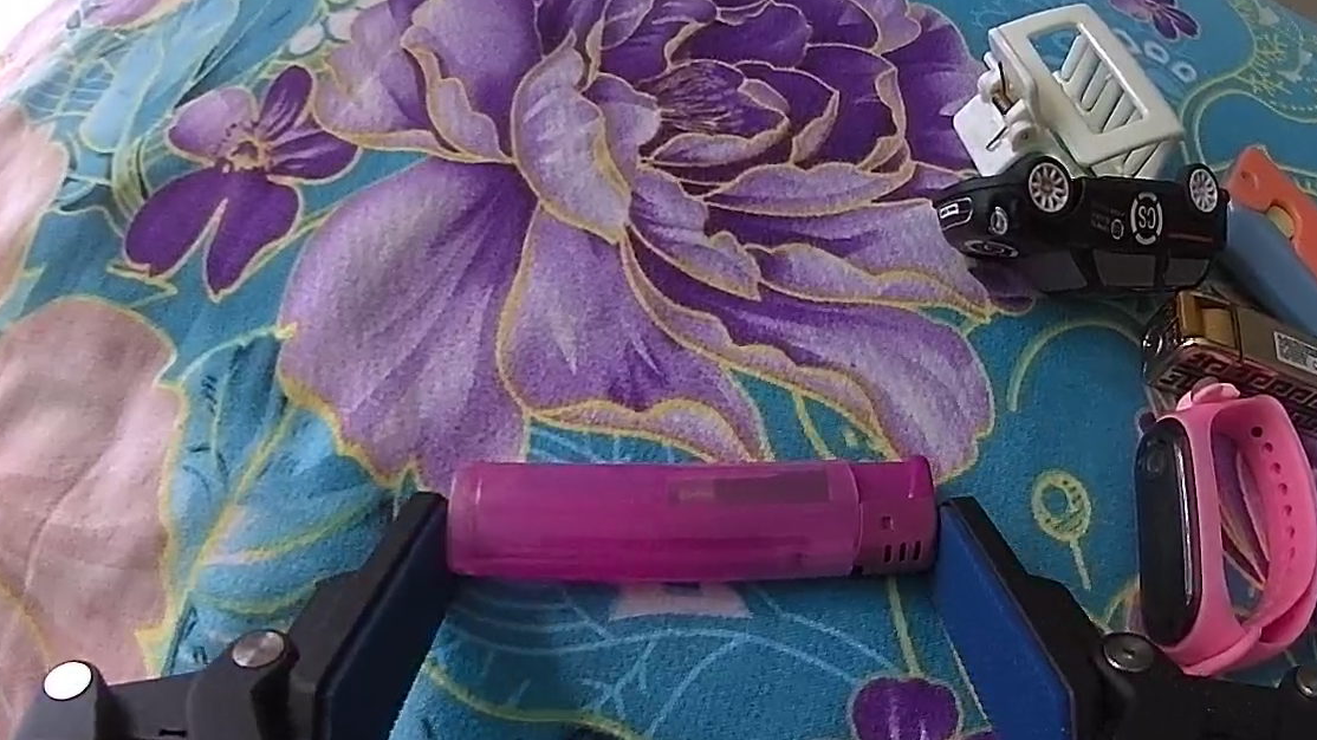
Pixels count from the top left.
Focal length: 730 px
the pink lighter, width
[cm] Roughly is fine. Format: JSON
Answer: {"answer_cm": 2}
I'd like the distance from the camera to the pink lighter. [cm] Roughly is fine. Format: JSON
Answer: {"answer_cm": 11}
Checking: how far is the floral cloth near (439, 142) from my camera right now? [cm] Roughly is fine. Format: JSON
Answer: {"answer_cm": 17}
